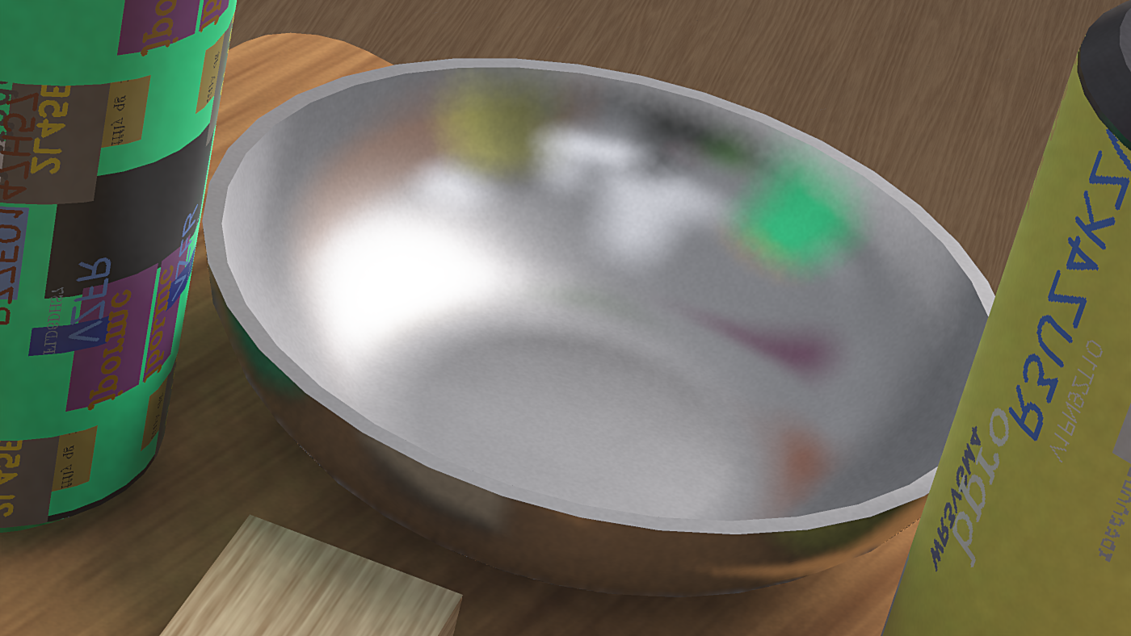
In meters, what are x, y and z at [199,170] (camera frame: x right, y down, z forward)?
(-0.052, -0.021, 0.453)

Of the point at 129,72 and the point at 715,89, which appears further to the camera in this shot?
the point at 715,89

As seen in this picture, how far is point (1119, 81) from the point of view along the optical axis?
1.307 feet

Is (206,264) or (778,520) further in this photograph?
(206,264)

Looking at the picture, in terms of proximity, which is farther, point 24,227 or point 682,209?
point 682,209

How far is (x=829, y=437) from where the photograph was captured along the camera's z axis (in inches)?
20.52

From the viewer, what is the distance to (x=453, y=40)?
7.062ft

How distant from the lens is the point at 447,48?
214.2 cm

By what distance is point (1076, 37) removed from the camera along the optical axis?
235.0cm

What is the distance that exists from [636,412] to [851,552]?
67mm

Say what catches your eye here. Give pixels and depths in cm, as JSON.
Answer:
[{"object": "bowl", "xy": [593, 322], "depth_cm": 54.3}]

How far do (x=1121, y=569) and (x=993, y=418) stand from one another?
2.7 cm

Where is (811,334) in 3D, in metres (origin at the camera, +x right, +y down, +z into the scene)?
(0.042, 0.003, 0.538)

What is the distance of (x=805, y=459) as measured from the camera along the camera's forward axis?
0.518 m

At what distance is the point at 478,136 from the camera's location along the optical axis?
546 mm

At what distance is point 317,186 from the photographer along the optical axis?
0.526 m

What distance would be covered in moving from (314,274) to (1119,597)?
16.2 cm

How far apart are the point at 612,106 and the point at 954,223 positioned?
1.556 m
